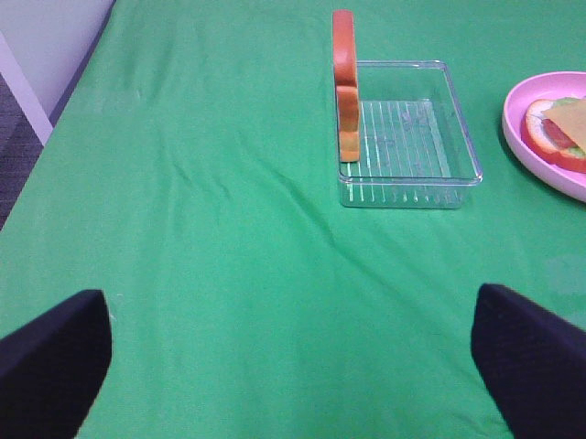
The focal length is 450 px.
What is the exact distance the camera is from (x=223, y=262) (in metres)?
0.41

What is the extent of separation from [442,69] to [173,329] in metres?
0.41

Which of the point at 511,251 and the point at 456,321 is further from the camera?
the point at 511,251

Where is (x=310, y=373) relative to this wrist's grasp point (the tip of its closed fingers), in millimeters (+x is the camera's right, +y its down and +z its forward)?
(15, 103, 230)

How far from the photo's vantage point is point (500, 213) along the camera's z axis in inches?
17.76

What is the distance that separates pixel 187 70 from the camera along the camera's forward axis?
605 mm

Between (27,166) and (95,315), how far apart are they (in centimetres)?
147.0

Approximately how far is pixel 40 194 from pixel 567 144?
54.7 centimetres

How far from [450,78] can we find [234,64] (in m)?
0.28

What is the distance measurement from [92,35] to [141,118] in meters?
0.21

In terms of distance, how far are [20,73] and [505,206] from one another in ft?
1.83

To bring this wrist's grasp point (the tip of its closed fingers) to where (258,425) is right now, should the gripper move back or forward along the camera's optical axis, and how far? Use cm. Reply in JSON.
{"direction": "forward", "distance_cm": 20.7}

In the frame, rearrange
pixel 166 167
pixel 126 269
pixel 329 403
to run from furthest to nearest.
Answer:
pixel 166 167, pixel 126 269, pixel 329 403

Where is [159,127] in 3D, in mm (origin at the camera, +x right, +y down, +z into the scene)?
(-154, -85, 532)

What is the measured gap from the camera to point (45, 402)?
0.09 metres

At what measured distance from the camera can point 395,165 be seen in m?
0.49

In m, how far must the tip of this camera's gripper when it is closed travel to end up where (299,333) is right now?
0.26

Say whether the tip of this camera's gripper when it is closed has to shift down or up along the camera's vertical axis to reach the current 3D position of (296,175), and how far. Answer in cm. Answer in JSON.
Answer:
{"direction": "up", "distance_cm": 5.8}

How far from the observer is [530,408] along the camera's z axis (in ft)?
0.32

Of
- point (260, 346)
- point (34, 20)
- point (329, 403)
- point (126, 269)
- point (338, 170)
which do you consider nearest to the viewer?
point (329, 403)

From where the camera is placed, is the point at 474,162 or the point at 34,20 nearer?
the point at 474,162

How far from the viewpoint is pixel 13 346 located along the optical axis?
8.7 cm

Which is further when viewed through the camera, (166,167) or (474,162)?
(166,167)

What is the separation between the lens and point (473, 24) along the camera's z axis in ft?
2.23

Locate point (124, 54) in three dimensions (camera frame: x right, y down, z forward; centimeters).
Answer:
(-22.9, -20.0, 62.8)

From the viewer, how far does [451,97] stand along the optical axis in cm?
50.2

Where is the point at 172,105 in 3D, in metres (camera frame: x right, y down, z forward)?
(-0.146, -0.116, 0.559)
